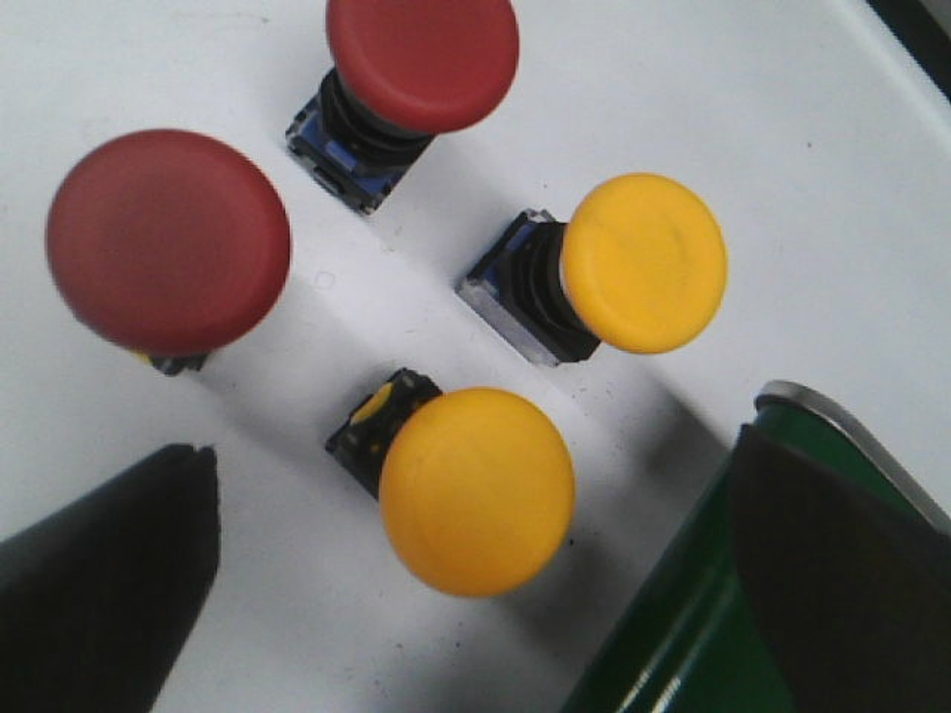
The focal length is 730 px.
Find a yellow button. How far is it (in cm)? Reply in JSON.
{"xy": [477, 483], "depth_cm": 13.8}
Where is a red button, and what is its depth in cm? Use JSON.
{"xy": [170, 230], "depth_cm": 12.4}
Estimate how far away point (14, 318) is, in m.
0.181
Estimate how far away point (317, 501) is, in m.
0.202
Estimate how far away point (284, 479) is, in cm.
20.0
